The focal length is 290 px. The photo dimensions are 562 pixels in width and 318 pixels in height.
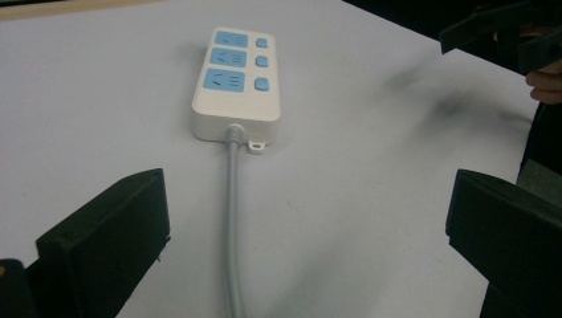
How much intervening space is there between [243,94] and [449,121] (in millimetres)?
241

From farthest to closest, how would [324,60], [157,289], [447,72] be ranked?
[447,72] → [324,60] → [157,289]

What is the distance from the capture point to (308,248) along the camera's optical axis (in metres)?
0.19

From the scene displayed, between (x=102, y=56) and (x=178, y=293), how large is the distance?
26.6cm

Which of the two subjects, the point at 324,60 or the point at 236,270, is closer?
the point at 236,270

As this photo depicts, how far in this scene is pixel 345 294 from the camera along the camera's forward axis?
17.2cm

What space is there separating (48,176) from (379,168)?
0.25 m

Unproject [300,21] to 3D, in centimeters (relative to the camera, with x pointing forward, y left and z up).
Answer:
(45.5, -3.0, 21.8)

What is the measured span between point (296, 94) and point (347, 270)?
0.629 ft

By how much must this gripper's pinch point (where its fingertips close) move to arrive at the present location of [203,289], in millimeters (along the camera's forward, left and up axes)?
(46, 53, -65)

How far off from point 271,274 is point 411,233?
11.0cm

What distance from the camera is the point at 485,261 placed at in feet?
0.22

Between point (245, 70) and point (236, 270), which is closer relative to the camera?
point (236, 270)

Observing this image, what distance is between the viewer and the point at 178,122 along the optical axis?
24.9cm

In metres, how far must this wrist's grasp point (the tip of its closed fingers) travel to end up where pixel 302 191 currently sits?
0.11

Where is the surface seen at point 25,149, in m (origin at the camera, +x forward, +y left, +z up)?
(0.204, 0.183, 0.007)

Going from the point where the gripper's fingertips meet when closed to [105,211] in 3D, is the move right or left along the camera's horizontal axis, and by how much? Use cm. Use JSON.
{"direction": "left", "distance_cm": 4.9}

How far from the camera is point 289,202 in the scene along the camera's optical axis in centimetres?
21.2

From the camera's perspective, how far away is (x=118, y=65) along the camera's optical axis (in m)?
0.29

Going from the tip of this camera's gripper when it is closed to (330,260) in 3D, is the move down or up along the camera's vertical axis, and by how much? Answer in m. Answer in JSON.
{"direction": "down", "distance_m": 0.058}

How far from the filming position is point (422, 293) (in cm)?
18.1

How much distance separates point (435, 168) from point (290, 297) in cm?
18.5

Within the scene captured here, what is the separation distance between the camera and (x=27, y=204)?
176 millimetres

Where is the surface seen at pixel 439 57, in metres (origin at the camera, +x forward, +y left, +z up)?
(0.453, -0.251, 0.161)

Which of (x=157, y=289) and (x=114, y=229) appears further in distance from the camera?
(x=157, y=289)

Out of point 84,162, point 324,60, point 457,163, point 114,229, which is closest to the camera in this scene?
point 114,229

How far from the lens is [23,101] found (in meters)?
0.23
